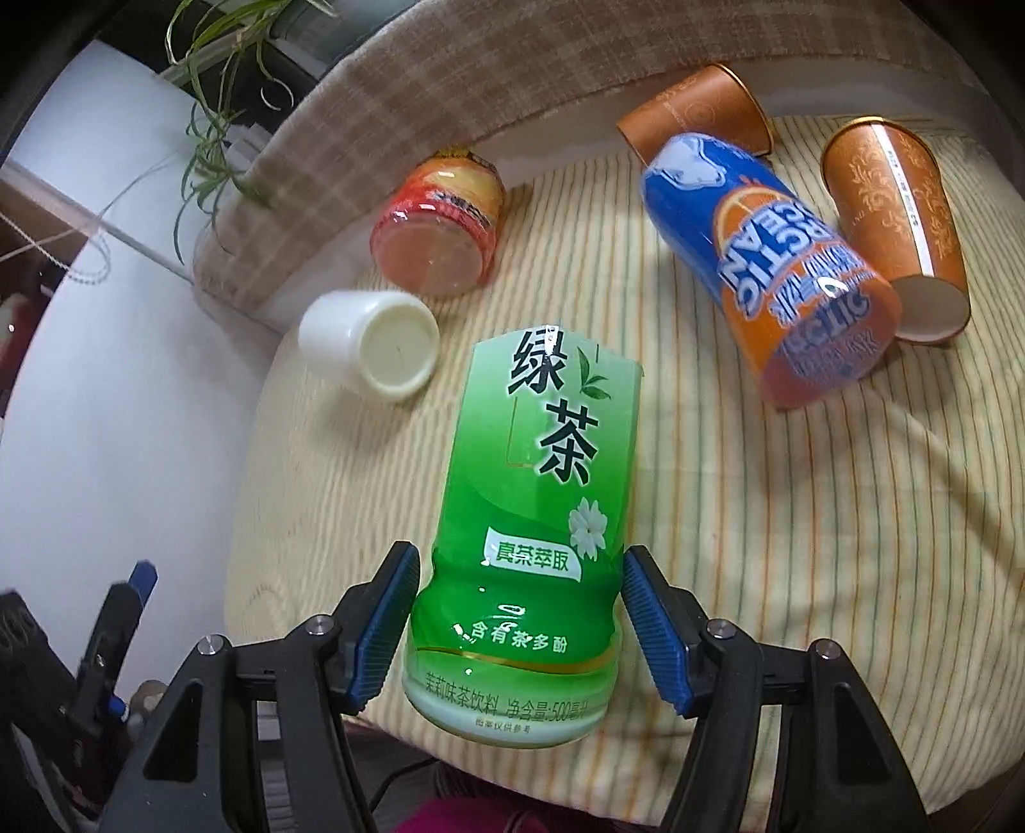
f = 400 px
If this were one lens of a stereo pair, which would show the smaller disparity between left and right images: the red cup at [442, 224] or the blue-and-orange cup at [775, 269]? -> the red cup
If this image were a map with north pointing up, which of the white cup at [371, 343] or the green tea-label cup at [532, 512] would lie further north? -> the white cup
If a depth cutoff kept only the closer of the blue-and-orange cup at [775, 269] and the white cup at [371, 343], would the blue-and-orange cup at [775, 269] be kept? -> yes
